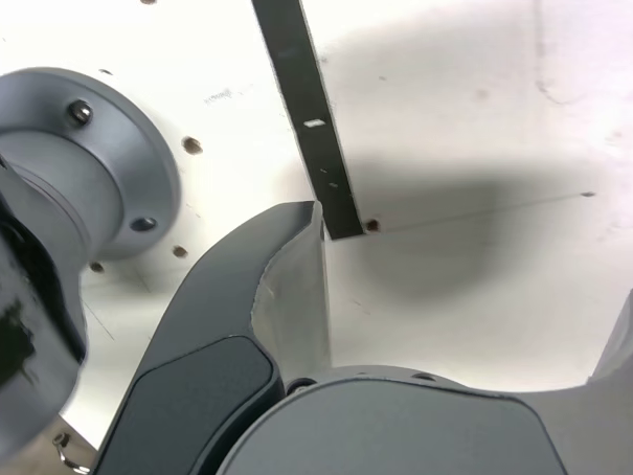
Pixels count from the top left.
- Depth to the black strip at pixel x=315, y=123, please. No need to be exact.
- About 20cm
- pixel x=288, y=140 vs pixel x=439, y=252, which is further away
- Pixel x=439, y=252
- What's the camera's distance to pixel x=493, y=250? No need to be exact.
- About 23cm
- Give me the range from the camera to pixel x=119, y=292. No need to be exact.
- About 27cm
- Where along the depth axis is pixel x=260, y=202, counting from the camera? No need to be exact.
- About 22cm
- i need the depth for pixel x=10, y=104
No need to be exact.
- About 18cm
